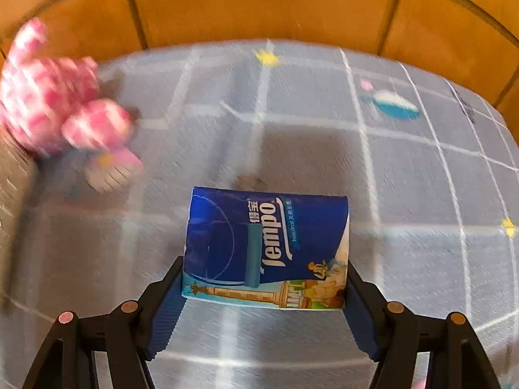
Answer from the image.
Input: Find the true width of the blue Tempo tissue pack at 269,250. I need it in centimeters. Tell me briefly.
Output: The width across the blue Tempo tissue pack at 269,250 works out to 5.0 cm.
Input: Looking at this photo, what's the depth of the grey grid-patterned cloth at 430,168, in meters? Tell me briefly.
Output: The camera sees the grey grid-patterned cloth at 430,168 at a depth of 0.221 m.
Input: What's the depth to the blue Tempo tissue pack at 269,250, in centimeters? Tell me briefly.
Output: From the lens, the blue Tempo tissue pack at 269,250 is about 9.8 cm away.
